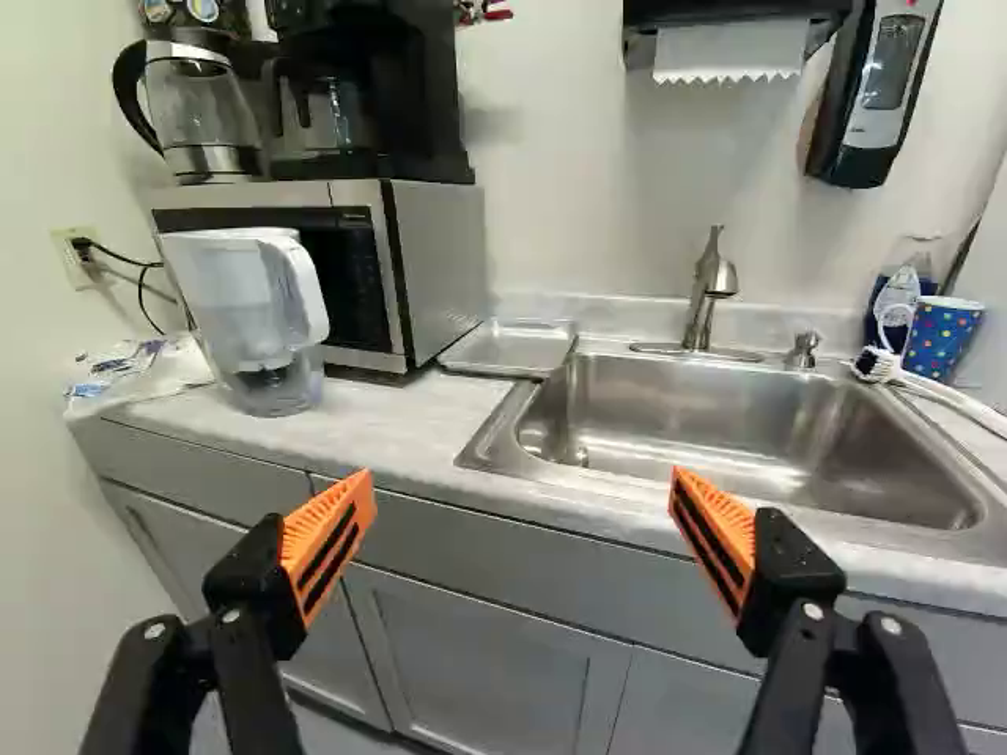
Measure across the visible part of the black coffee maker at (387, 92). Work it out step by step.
True size ≈ 30.7 cm
Endpoints: (266, 92), (457, 92)
Size in the image = 457 - 266 = 191 px
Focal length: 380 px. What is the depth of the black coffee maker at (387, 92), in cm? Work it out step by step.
Depth = focal length * true size / size in the image = 380 * 30.7 / 191 = 61.1 cm
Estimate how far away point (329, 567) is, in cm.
14.2
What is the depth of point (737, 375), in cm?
71.8
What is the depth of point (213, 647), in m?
0.10
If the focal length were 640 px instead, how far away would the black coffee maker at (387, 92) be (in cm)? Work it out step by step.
Depth = focal length * true size / size in the image = 640 * 30.7 / 191 = 102.9 cm
